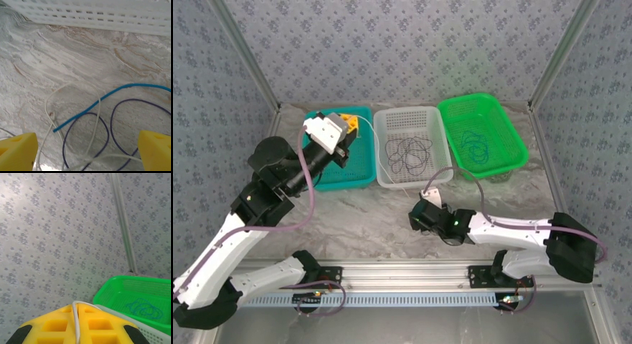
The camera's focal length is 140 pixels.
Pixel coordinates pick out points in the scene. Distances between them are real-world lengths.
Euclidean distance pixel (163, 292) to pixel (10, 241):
73.0 centimetres
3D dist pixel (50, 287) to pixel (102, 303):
28.1 centimetres
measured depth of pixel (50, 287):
67.7 centimetres
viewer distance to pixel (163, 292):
69.2 centimetres
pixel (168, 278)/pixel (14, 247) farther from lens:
Pixel (168, 278)
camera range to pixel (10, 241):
54.2 centimetres
